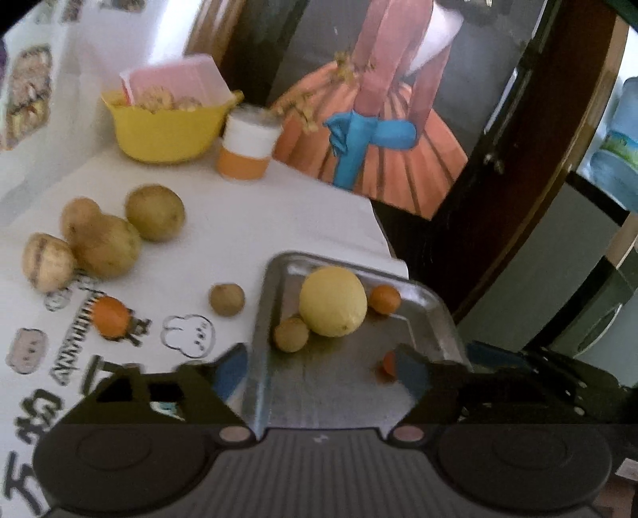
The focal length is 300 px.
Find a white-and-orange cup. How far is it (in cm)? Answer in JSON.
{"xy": [253, 130], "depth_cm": 35.6}
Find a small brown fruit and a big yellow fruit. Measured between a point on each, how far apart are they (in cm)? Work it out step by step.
Small brown fruit: at (227, 299), depth ≈ 21.7 cm
Big yellow fruit: at (333, 301), depth ≈ 22.4 cm
Offset across the image ≈ 8.1 cm
Depth offset = 22.4 - 21.7 = 0.7 cm
Distance = √(offset across the image² + depth offset²) = √(8.1² + 0.7²) = 8.1 cm
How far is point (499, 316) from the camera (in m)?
0.708
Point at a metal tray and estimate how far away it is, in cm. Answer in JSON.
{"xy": [324, 385], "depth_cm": 21.1}
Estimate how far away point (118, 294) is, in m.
0.196
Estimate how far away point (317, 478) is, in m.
0.046
